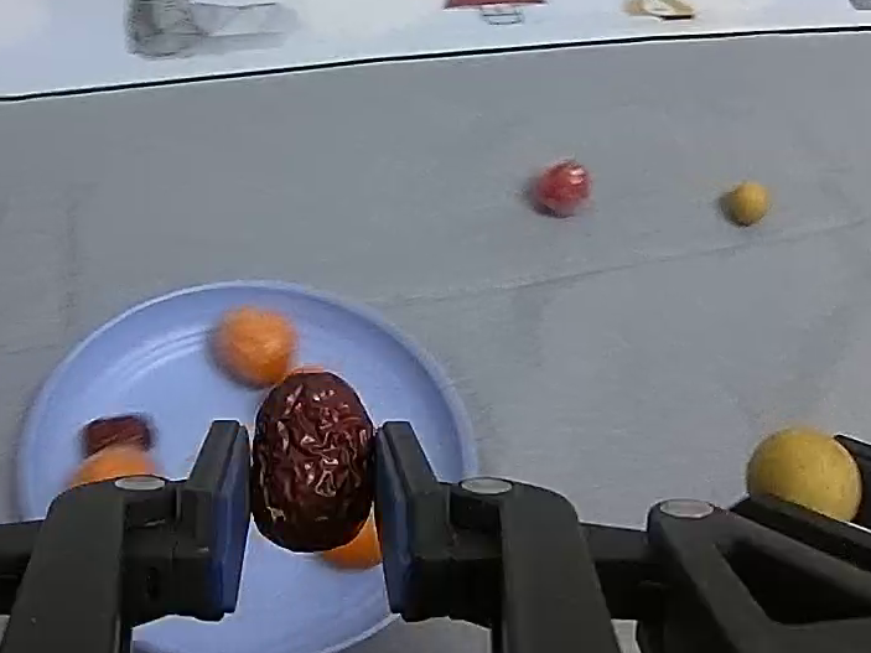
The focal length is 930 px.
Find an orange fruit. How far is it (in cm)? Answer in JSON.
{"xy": [257, 340], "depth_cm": 42.6}
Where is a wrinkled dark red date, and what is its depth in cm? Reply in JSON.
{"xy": [312, 429], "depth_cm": 14.3}
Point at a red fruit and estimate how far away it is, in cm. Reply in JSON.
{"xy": [560, 188], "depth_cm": 51.5}
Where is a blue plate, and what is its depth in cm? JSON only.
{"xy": [146, 362], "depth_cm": 43.5}
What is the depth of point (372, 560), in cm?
36.3
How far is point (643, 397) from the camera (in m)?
0.44
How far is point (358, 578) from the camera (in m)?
0.36
